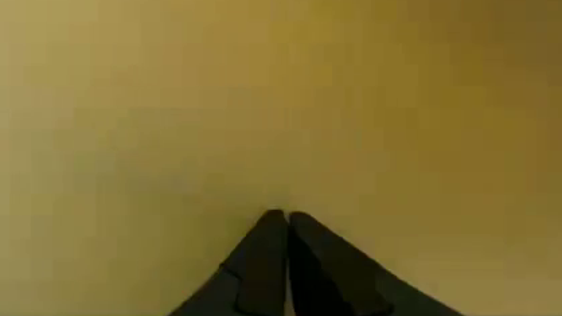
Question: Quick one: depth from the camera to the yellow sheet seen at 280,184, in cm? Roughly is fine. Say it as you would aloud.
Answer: eleven centimetres

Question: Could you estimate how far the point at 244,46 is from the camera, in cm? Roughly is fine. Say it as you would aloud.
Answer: eleven centimetres

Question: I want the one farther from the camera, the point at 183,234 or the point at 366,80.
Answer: the point at 366,80

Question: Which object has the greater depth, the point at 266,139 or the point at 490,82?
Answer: the point at 490,82

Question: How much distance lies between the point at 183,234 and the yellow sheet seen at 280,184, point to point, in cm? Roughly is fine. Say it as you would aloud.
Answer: three centimetres

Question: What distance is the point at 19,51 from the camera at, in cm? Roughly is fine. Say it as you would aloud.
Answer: nine centimetres

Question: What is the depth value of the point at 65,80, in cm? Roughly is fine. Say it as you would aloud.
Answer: nine centimetres

